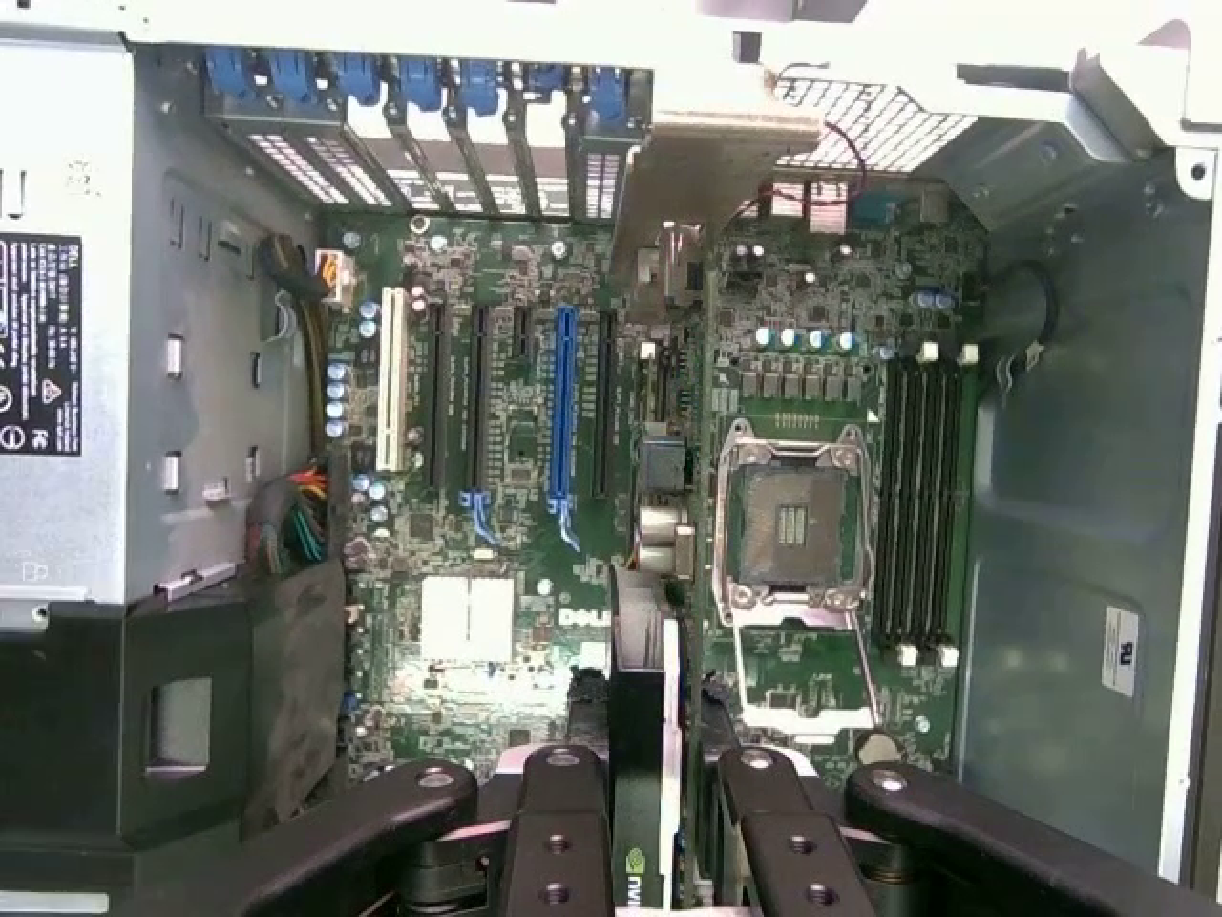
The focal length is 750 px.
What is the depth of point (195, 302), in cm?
25.7
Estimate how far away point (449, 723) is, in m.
0.37
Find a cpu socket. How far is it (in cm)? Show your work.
Position in the image: (791, 533)
Edges: (791, 617), (794, 441)
Size in the image = √((794 − 791)² + (617 − 441)²) = 176 px
True size ≈ 8.6 cm
Distance = focal length × true size ÷ size in the image = 750 × 8.6 ÷ 176 = 36.6 cm
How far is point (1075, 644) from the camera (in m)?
0.29
